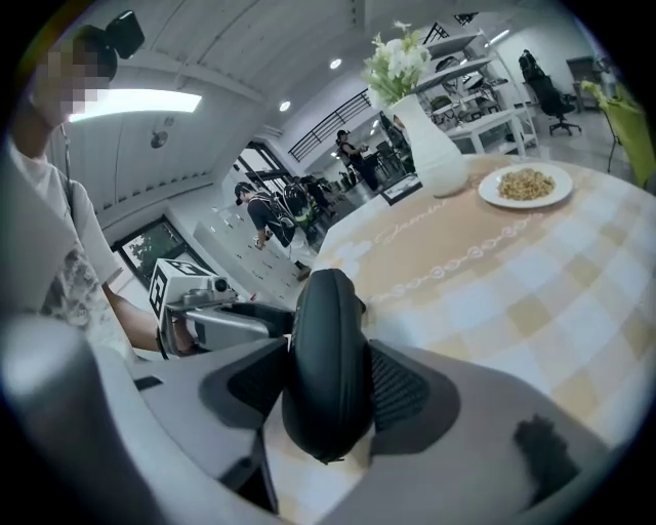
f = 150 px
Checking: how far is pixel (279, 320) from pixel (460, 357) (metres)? 0.172
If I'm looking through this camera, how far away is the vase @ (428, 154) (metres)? 0.220
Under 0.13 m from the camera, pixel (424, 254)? no
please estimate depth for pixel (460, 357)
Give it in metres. 0.084
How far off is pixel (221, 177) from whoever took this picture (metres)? 2.557
